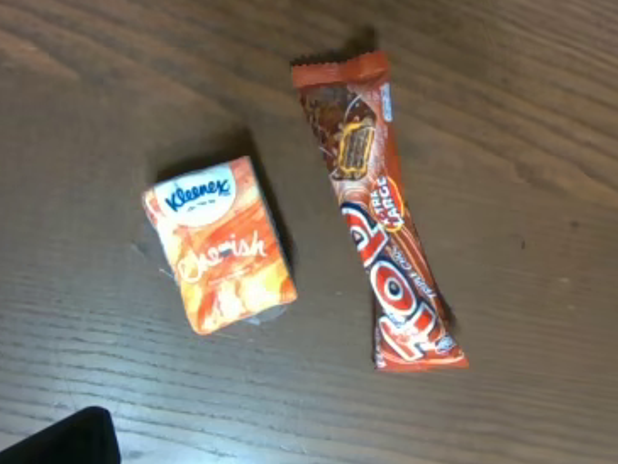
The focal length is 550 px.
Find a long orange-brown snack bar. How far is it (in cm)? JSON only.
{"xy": [342, 88], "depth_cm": 27.8}
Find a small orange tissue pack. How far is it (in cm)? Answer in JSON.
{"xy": [207, 209], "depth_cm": 25.6}
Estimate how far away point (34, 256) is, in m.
0.27
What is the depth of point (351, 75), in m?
0.28
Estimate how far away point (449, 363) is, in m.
0.30
